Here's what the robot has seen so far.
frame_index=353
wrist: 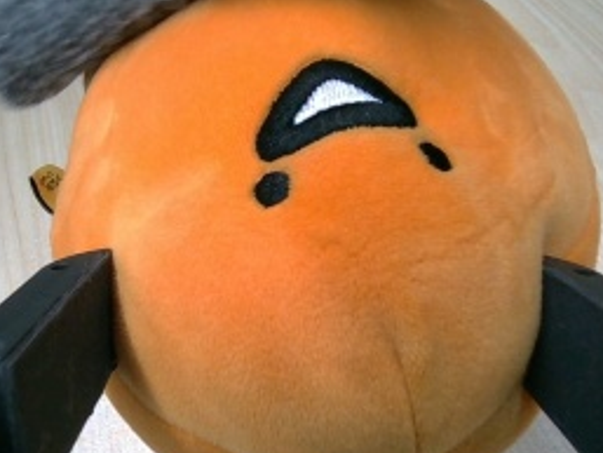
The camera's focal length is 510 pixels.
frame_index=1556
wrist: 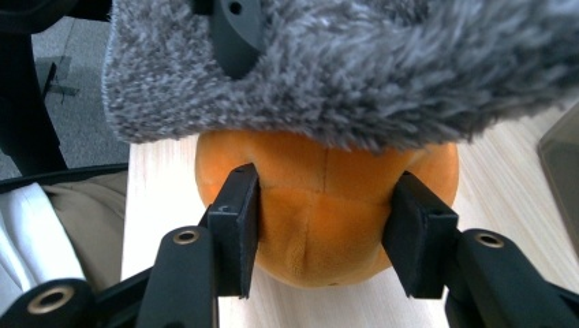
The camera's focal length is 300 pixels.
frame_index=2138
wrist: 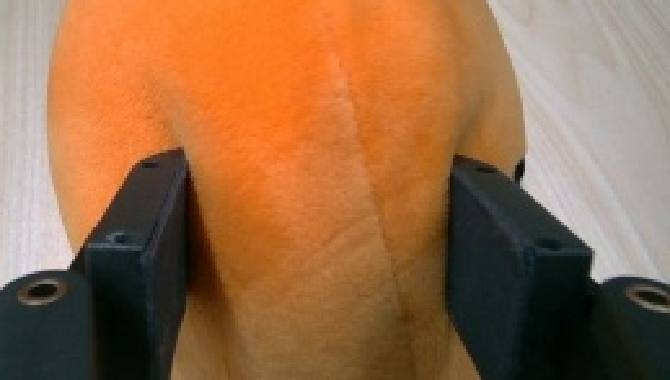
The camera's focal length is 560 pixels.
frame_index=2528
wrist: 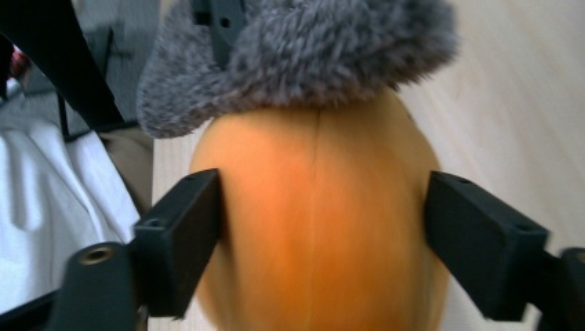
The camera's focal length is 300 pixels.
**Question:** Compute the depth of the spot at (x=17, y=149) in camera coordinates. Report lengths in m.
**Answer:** 0.276

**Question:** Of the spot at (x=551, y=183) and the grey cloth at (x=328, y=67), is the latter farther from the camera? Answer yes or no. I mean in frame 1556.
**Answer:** no

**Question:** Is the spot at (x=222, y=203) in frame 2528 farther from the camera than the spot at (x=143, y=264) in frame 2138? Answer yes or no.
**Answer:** yes

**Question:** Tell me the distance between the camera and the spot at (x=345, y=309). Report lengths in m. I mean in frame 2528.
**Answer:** 0.079

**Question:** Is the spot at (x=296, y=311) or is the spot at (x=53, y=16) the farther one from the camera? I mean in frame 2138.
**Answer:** spot at (x=53, y=16)

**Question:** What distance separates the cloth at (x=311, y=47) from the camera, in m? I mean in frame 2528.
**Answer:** 0.084

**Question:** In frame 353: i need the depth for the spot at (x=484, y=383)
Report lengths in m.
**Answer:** 0.076

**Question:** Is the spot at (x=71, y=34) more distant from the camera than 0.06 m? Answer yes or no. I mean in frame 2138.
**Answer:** yes

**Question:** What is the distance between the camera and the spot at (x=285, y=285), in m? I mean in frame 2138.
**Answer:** 0.086

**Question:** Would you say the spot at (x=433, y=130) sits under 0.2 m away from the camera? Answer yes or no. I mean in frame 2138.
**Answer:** yes

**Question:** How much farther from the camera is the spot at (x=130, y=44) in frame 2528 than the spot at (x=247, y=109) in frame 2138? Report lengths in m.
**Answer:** 1.154

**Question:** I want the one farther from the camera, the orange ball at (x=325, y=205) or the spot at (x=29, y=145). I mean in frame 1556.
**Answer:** spot at (x=29, y=145)

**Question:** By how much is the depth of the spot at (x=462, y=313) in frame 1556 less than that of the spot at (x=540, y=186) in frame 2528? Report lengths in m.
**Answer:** 0.131

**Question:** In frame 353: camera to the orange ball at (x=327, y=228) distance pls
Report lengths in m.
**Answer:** 0.070

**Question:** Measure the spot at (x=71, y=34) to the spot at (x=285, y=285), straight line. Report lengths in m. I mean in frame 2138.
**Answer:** 0.063

